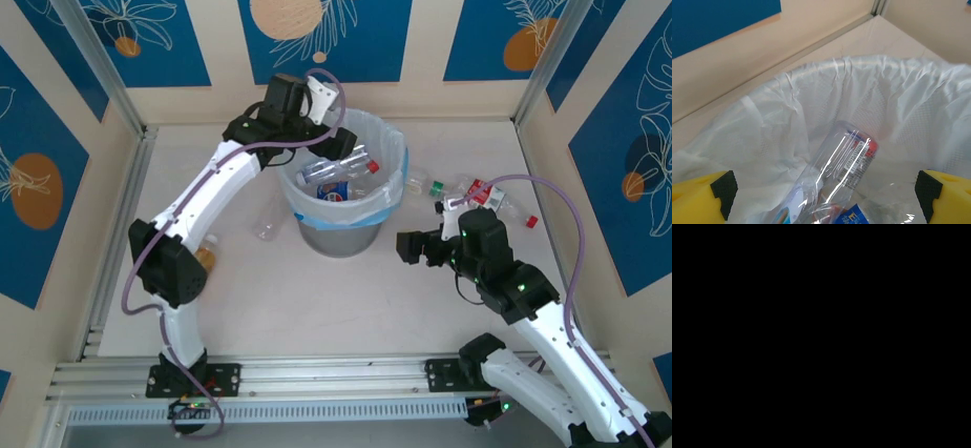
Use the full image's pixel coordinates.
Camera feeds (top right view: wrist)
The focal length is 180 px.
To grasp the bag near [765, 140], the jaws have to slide left.
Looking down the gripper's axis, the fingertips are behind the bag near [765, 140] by 0.048 meters.
